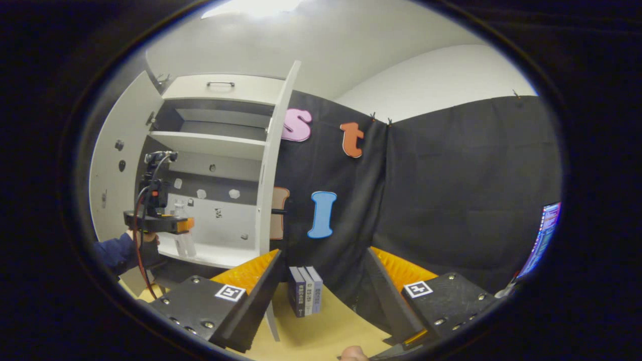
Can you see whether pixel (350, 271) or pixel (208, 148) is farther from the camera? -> pixel (350, 271)
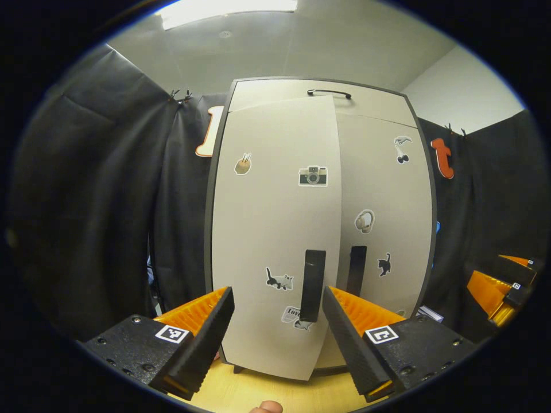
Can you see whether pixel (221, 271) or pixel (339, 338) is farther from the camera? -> pixel (221, 271)
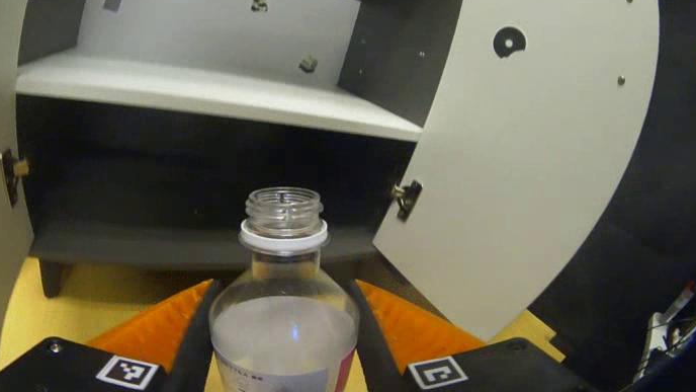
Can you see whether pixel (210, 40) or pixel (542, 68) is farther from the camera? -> pixel (210, 40)
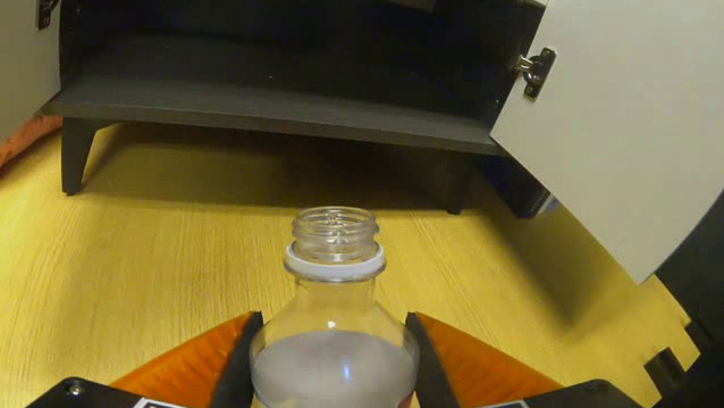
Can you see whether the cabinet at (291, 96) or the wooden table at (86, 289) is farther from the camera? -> cabinet
